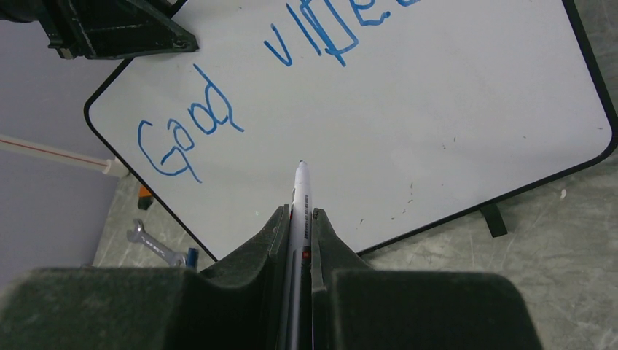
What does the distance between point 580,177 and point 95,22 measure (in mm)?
429

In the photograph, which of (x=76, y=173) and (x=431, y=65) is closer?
(x=431, y=65)

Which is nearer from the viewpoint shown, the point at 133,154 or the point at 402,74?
the point at 402,74

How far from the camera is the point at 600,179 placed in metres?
0.267

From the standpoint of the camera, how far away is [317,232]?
0.346 ft

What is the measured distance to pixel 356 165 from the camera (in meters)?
0.305

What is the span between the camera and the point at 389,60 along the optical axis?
258 mm

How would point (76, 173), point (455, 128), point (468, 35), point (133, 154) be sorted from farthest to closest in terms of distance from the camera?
point (76, 173) → point (133, 154) → point (455, 128) → point (468, 35)

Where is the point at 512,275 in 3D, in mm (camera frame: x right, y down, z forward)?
(180, 92, 284)

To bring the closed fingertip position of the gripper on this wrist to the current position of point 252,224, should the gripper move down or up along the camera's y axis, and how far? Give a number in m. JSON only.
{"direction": "down", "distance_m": 0.040}

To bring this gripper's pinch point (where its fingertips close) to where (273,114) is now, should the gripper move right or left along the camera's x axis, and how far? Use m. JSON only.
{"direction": "left", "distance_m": 0.033}

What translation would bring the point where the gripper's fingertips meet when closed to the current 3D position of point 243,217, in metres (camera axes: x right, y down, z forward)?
(-0.076, 0.031, 0.211)

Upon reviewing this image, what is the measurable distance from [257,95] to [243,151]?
6.1cm

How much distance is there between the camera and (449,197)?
0.301 meters

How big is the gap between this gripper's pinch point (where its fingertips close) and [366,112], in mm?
160

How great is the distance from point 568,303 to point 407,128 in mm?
197

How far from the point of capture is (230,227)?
1.220 ft

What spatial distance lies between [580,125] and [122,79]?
16.08 inches

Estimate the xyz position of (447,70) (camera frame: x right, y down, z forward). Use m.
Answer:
(0.110, -0.086, 0.261)

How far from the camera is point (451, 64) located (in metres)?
0.259

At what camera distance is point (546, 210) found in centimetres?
28.2

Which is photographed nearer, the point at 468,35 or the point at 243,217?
the point at 468,35

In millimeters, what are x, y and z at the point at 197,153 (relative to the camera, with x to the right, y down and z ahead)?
(-124, -21, 334)

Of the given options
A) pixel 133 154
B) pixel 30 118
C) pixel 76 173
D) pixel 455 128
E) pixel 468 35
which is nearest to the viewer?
pixel 468 35

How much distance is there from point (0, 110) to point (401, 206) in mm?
768

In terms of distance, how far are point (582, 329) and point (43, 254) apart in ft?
2.998

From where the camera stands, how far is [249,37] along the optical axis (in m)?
0.265
